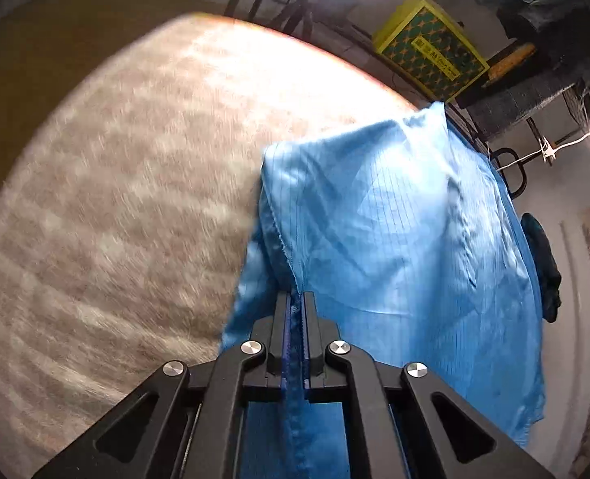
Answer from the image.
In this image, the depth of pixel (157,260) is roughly 11.2 cm.
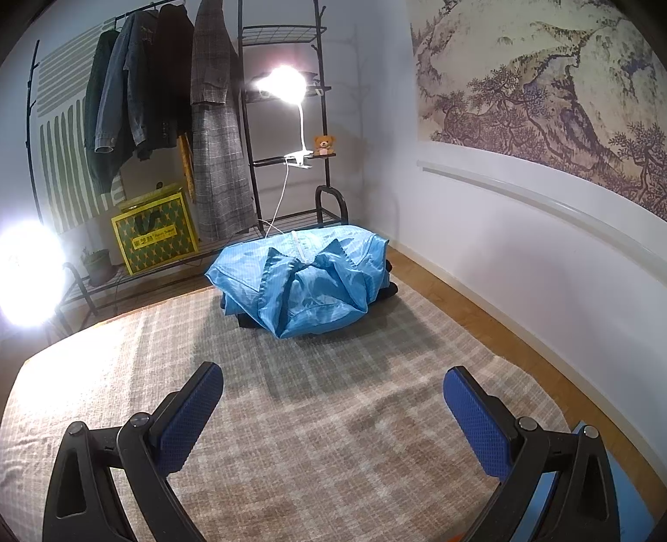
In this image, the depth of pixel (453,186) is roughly 101.6 cm.
